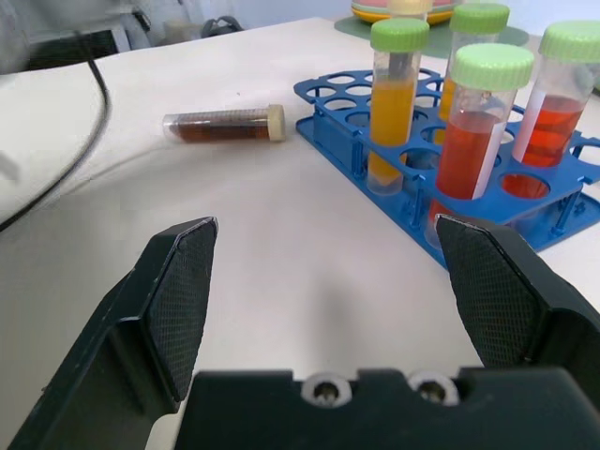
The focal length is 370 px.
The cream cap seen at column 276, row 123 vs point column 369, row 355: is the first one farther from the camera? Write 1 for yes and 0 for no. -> 1
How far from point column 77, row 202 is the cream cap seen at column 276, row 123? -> 7.1 inches
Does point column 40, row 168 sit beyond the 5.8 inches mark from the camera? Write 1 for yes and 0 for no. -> 1
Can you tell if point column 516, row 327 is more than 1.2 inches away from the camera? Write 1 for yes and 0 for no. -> 1
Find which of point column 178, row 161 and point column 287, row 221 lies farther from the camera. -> point column 178, row 161
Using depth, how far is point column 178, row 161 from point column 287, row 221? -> 5.4 inches
